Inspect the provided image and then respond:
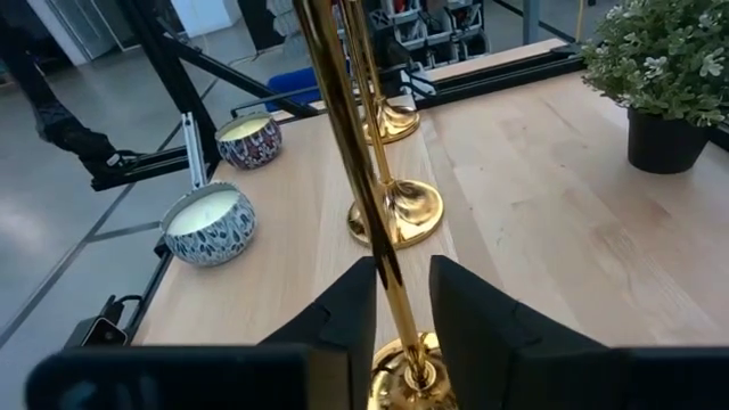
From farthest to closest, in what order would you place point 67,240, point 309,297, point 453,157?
1. point 67,240
2. point 453,157
3. point 309,297

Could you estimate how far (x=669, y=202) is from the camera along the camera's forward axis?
390 millimetres

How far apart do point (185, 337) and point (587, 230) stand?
0.388 metres

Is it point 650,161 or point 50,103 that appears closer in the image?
point 650,161

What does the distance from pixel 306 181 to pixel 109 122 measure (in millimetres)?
4718

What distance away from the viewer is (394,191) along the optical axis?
0.250 metres

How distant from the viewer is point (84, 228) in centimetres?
240.8

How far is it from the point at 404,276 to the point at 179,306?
0.150m

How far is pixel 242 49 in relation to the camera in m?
4.768

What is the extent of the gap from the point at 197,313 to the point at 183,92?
0.548 metres

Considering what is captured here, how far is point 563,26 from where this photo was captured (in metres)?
3.243

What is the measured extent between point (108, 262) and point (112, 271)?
110 millimetres

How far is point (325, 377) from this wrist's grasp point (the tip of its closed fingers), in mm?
70

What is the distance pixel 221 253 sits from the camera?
0.253m

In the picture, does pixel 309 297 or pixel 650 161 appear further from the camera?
pixel 650 161

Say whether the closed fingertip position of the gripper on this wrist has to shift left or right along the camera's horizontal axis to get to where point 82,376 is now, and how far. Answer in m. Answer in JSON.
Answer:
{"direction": "left", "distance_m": 0.038}

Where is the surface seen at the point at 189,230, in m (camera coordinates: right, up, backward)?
(-0.120, -0.016, -0.248)

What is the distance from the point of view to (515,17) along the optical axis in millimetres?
3506

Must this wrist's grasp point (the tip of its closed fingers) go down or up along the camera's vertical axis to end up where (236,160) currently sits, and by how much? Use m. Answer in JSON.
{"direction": "up", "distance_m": 0.063}

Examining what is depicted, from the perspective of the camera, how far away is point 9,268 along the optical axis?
223.8 centimetres

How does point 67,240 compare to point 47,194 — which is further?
point 47,194

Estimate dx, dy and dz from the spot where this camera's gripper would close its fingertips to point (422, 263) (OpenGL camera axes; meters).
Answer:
(0.023, -0.015, -0.110)

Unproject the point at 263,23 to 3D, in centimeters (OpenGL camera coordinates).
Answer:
(-127.1, 228.4, -453.0)

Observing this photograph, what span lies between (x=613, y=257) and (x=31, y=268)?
2923 millimetres

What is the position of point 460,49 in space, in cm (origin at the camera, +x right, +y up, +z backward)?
(59.0, 98.0, -227.1)

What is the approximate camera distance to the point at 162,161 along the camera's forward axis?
2.526 feet

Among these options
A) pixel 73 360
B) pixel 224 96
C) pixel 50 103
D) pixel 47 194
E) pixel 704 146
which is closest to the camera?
pixel 73 360
